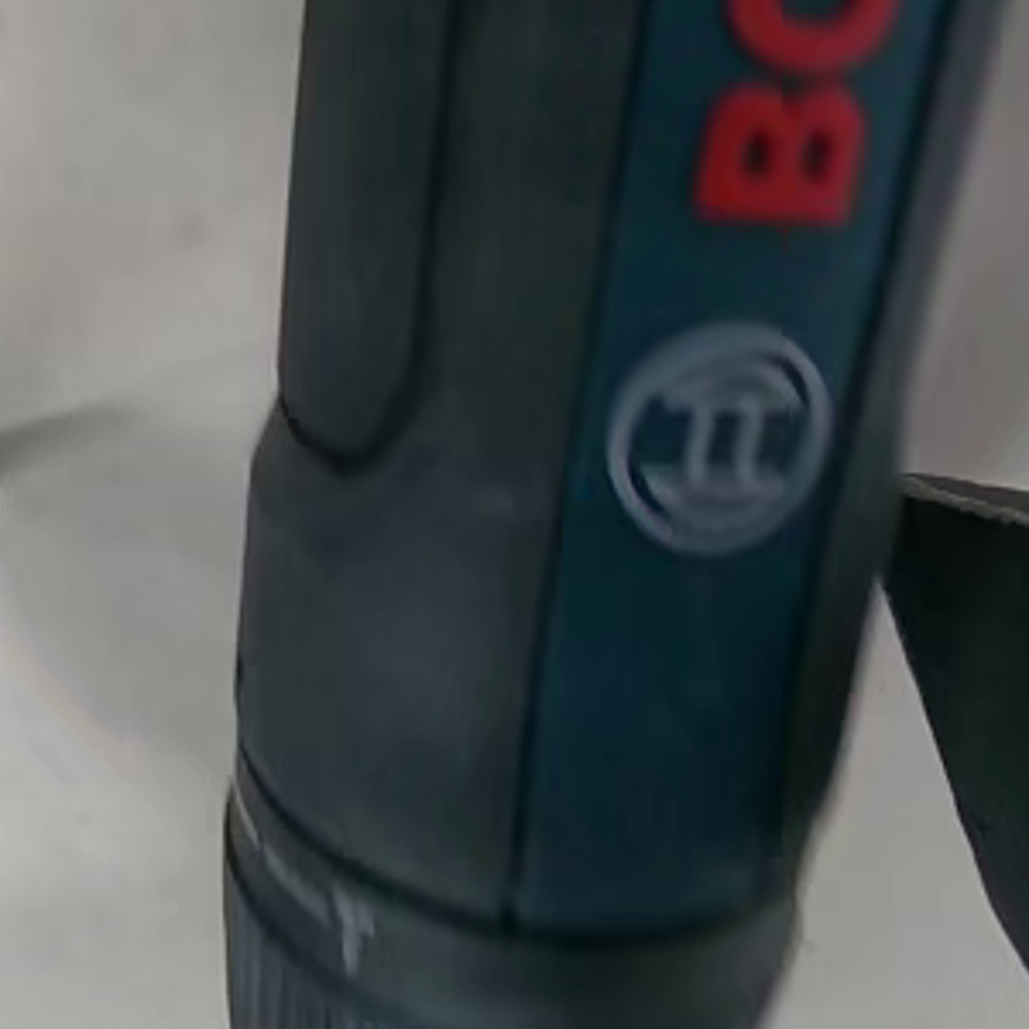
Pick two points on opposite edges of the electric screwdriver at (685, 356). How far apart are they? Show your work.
Actual size ≈ 3.5 cm
Edge pixels: (286, 315), (907, 380)
Size in pixels = √((907 − 286)² + (380 − 315)²) = 624 px
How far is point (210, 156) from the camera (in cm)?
9.7
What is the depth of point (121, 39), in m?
0.09
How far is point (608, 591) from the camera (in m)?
0.07
